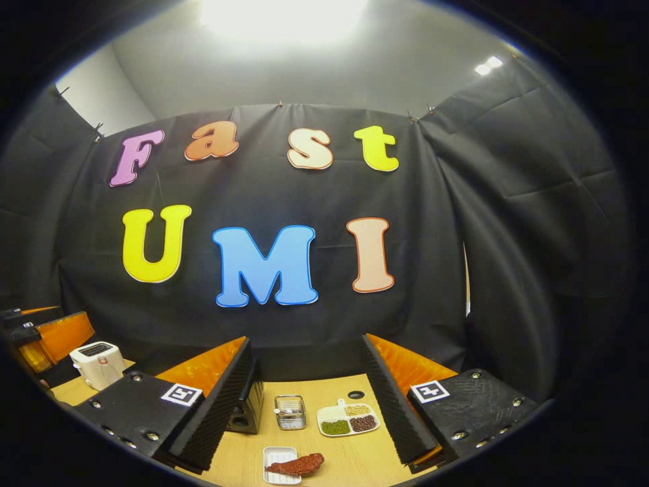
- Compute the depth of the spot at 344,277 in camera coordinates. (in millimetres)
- around 749 mm
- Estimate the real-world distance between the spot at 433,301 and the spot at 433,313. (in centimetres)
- around 5.8 cm
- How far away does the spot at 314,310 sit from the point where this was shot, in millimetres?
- around 707 mm
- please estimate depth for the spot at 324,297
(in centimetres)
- around 72.2 cm
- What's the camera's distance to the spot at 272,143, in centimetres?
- around 78.7 cm
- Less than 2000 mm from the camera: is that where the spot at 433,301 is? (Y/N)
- Y
